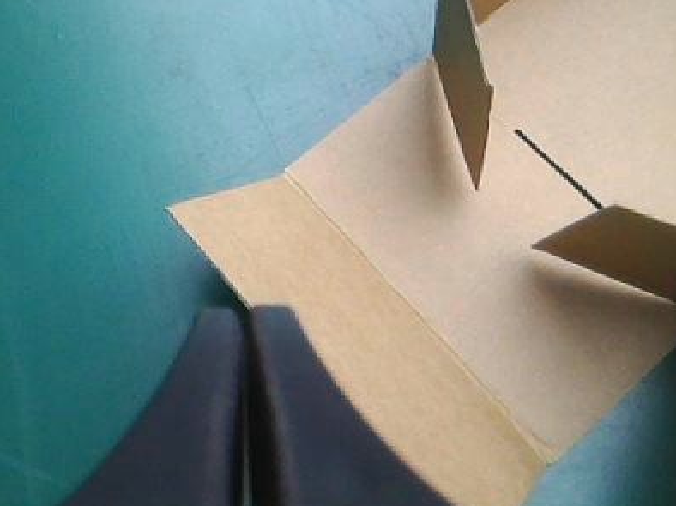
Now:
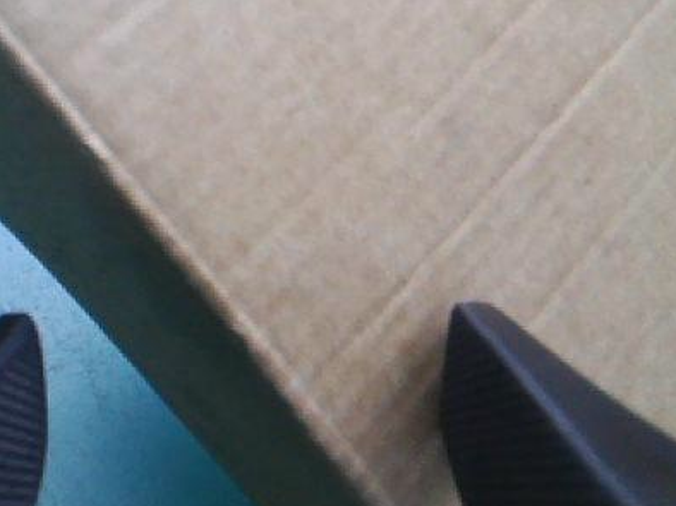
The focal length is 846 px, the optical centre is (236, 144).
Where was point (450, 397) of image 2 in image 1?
on the gripper
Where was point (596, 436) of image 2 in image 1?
on the gripper
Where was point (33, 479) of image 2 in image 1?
on the gripper
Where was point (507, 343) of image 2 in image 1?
on the gripper
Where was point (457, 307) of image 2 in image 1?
on the gripper
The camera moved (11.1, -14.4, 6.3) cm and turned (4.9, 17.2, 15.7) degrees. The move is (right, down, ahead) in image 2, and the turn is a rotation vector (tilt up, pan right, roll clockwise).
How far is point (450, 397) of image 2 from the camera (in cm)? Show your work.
Match in image 1: it moves with the camera, so can't triangulate
Depth by eye ≈ 11.5 cm
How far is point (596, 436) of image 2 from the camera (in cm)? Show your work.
Match in image 1: it moves with the camera, so can't triangulate
Depth by eye ≈ 8.2 cm
